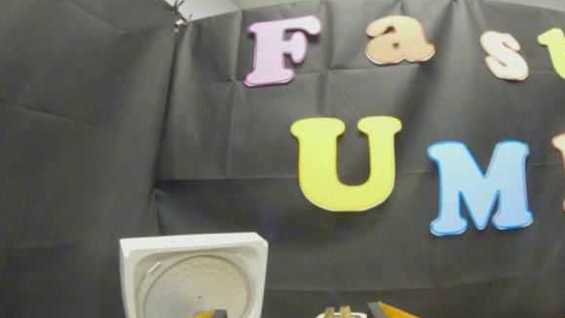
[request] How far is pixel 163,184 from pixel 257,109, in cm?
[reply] Around 45.3 cm
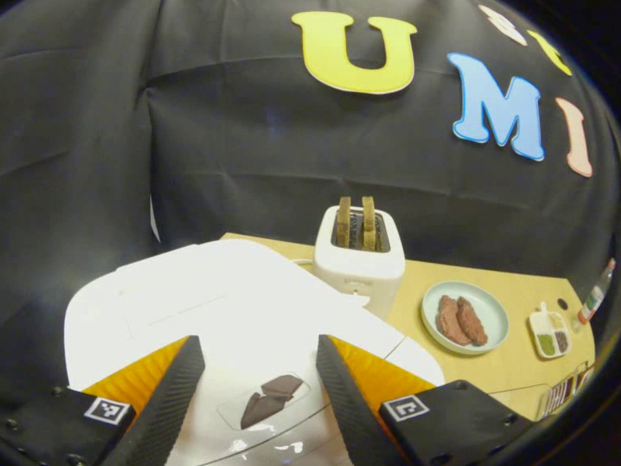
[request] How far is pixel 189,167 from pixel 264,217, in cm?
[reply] Around 29.6 cm
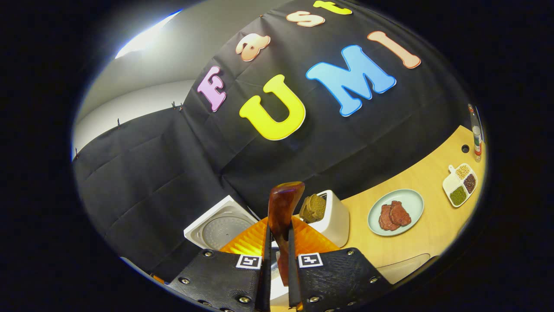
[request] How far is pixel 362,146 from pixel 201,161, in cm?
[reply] Around 108.3 cm
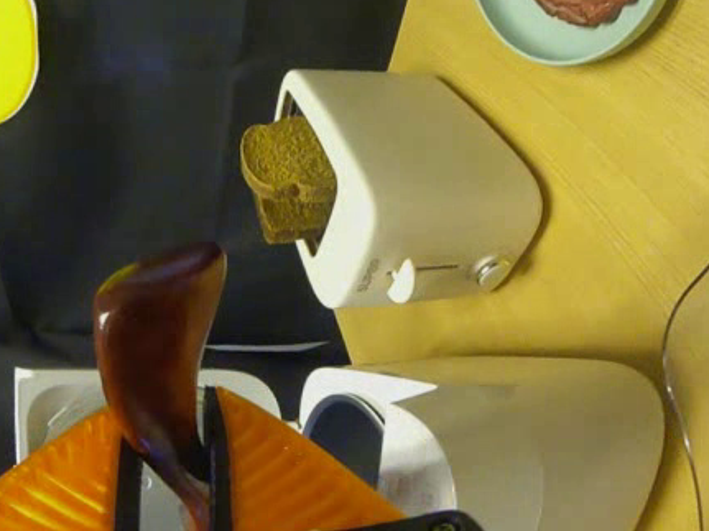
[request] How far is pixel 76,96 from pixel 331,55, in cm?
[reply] Around 35.3 cm
